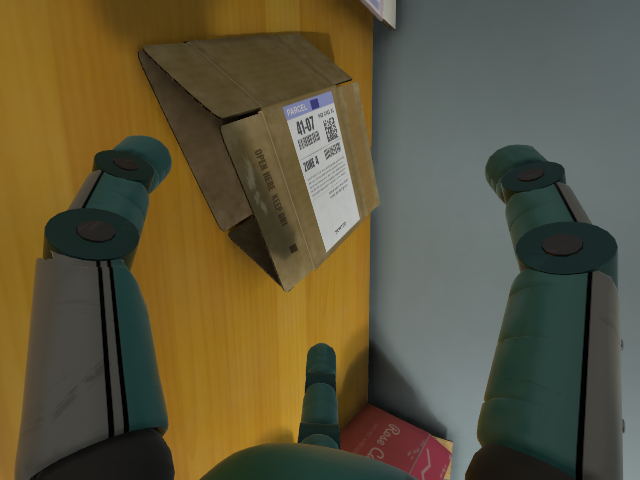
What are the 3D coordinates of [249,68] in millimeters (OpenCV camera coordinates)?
(-54, -132, 218)

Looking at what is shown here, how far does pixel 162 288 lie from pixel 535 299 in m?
0.223

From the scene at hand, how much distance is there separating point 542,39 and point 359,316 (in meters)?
0.411

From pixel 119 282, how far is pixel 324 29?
36.9cm

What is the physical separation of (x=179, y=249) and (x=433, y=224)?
0.333 metres

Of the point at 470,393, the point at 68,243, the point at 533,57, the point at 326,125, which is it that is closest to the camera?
the point at 68,243

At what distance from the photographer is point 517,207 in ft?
0.282

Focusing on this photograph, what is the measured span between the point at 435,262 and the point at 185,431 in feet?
1.165

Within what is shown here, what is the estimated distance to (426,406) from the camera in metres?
0.453

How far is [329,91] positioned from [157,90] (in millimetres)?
137

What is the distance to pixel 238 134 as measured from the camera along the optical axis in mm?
185

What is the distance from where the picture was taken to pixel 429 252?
418 millimetres

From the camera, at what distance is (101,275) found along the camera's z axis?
6.1 centimetres

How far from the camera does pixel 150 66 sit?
0.622ft

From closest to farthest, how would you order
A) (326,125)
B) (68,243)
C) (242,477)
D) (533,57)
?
(242,477)
(68,243)
(326,125)
(533,57)

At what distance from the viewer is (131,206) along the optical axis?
83mm

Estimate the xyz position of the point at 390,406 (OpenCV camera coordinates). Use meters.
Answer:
(0.123, 0.290, 0.495)

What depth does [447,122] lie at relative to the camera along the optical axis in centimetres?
38.1

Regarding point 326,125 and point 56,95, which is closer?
point 56,95

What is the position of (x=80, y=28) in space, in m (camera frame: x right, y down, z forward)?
(-0.137, -0.121, 0.163)

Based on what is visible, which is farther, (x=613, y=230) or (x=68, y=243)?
(x=613, y=230)

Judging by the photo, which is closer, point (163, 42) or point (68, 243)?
point (68, 243)

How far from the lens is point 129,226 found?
0.076m
